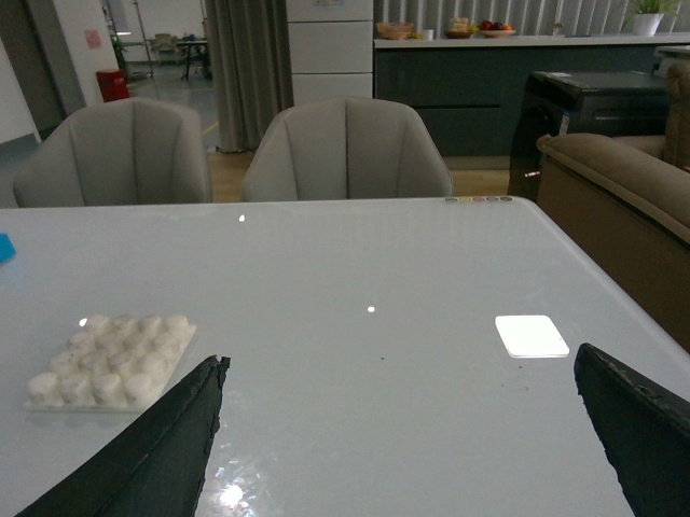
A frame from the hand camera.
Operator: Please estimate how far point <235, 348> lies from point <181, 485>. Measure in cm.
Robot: About 43.5 centimeters.
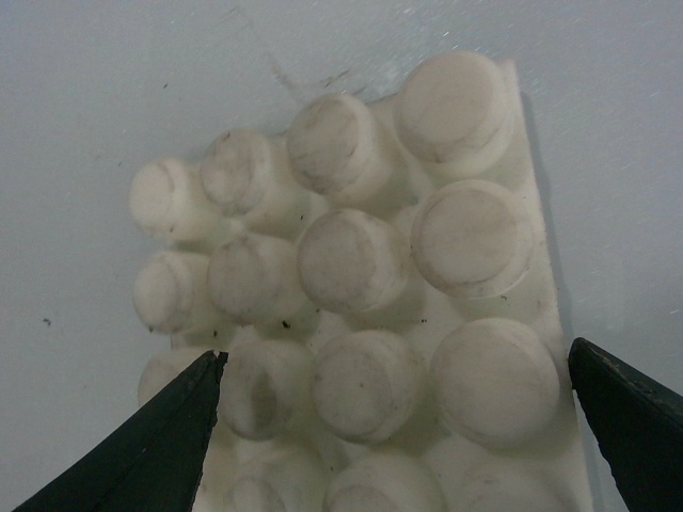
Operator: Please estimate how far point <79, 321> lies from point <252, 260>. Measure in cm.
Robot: About 13.5 centimeters.
